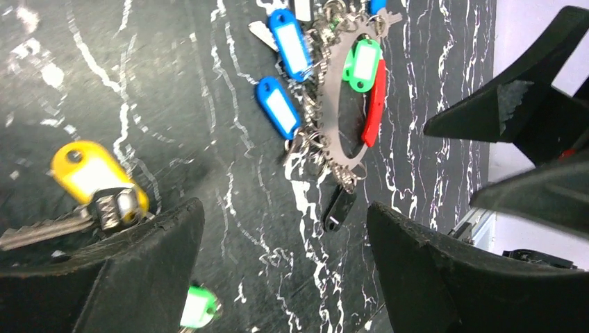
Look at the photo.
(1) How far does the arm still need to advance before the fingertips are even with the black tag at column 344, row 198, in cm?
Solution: 7.3 cm ahead.
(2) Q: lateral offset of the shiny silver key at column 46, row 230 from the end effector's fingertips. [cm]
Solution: 10.1 cm to the left, roughly.
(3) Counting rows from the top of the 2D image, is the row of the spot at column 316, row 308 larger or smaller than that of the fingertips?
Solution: The row number is larger for the spot at column 316, row 308.
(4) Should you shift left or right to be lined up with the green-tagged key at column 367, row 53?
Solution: The green-tagged key at column 367, row 53? right.
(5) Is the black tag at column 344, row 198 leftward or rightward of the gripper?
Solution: It's right for the black tag at column 344, row 198.
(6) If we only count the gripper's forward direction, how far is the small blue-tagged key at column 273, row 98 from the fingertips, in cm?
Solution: Still 8.3 cm.
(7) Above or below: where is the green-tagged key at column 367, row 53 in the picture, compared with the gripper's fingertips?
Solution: In the picture, the green-tagged key at column 367, row 53 is above the gripper's fingertips.
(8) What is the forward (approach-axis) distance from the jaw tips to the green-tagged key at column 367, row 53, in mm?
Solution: The green-tagged key at column 367, row 53: 162 mm.
